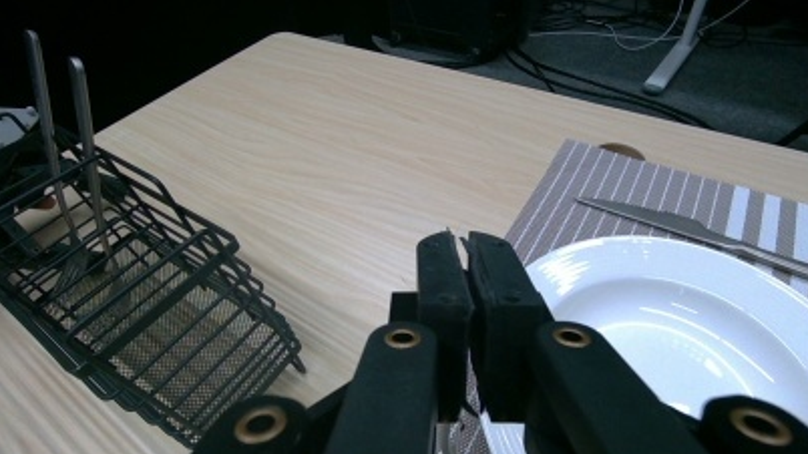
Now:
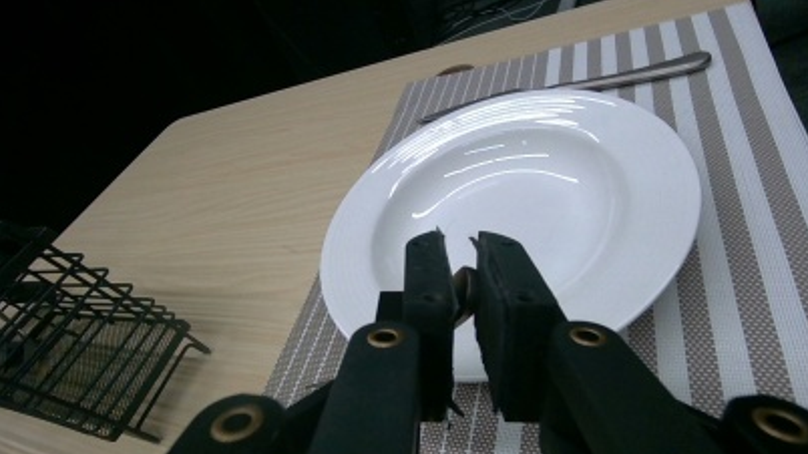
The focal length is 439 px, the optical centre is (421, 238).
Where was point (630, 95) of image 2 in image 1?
out of view
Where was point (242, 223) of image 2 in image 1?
[353, 219]
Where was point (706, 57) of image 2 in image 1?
out of view
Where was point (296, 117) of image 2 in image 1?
[428, 109]
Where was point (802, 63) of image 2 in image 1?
out of view
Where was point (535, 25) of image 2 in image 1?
[721, 141]
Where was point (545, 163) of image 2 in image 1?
[727, 347]
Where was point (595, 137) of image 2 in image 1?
[807, 362]
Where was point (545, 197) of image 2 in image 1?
[719, 387]
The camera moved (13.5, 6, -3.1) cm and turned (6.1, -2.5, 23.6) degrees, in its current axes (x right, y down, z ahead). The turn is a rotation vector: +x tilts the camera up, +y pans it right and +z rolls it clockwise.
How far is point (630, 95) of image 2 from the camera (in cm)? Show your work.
Same point in image 1: out of view, so can't triangulate
Depth by eye ≈ 31.7 cm
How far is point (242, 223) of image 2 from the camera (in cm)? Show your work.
Same point in image 1: (353, 219)
Lens distortion: small
Corrected for the turn = (353, 219) rotated by (-6.1, 2.5, -23.6) degrees = (379, 289)
Shift in x = 379 − 242 = 137 px
Pixels from centre = 379 − 421 = -42 px
Depth = (focal length × move right − pixels from centre × move ahead) ÷ shift = (439 × 13.5 − (-42) × (-3.1)) ÷ 137 = (5926.5 − 130.2) ÷ 137 = 5796.3 ÷ 137 = 42.3 cm
